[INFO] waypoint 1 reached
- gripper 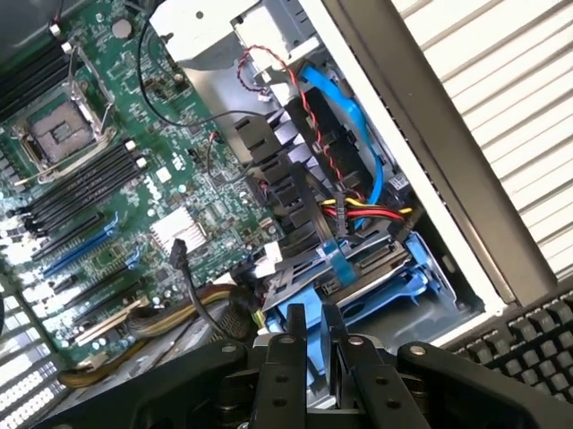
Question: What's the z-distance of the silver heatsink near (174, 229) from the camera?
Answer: about 36.7cm

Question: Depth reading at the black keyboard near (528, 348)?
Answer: about 34.7cm

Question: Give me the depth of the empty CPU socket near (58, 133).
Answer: about 37.0cm

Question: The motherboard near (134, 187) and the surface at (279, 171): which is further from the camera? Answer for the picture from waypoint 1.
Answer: the motherboard near (134, 187)

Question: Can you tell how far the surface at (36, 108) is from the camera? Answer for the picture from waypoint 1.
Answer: about 36.9cm

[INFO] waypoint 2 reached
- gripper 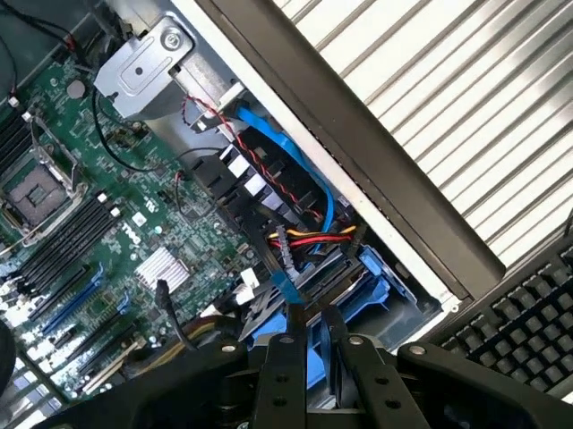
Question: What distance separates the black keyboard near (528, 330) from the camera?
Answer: about 35.3cm

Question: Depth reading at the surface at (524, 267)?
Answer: about 37.6cm

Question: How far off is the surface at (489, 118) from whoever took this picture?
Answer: about 37.6cm

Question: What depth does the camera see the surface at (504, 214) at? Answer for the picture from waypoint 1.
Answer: about 20.5cm

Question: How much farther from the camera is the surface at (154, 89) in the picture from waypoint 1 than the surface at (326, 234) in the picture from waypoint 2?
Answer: 16.2cm

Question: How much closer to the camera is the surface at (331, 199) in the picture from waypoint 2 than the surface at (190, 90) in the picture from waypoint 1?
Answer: 9.7cm

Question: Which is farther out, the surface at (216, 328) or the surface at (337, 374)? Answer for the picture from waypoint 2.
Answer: the surface at (216, 328)

